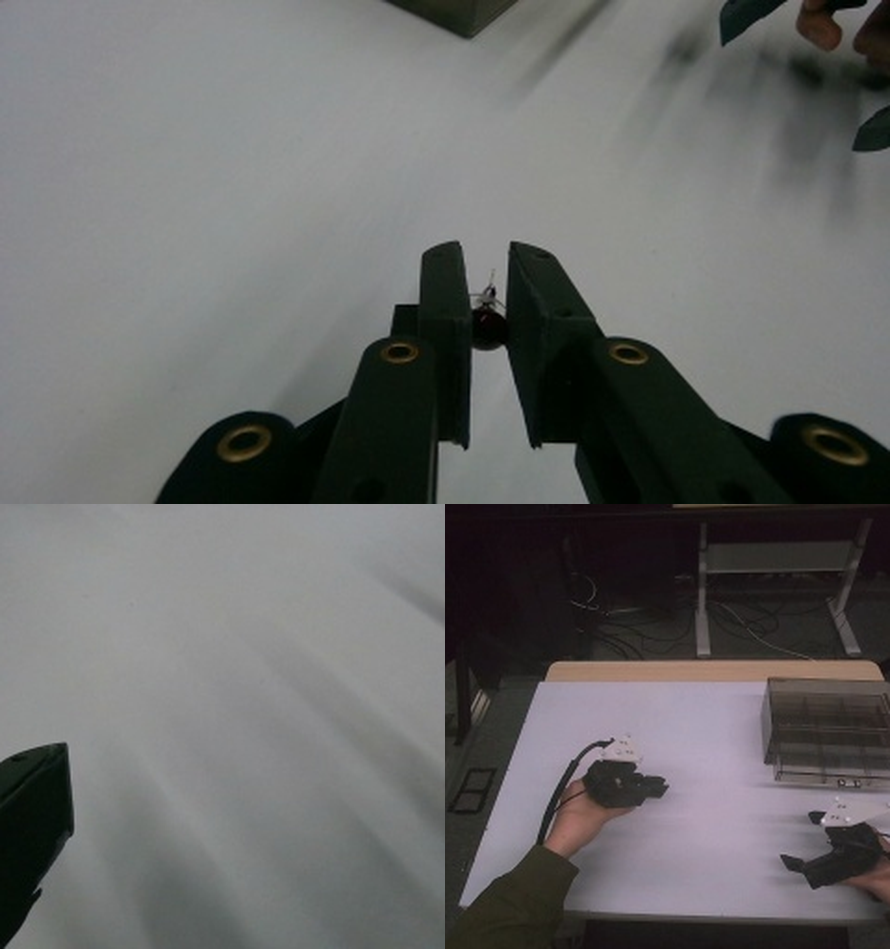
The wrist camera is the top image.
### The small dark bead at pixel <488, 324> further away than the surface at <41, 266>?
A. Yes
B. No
B

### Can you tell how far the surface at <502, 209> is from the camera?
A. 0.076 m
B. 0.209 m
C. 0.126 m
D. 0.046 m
B

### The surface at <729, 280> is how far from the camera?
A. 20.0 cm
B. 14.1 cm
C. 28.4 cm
A

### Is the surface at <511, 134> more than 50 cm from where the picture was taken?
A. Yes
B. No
B

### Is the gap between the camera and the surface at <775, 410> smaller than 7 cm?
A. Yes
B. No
B

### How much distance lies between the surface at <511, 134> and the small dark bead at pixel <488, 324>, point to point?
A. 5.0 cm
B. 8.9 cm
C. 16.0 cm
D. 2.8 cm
C

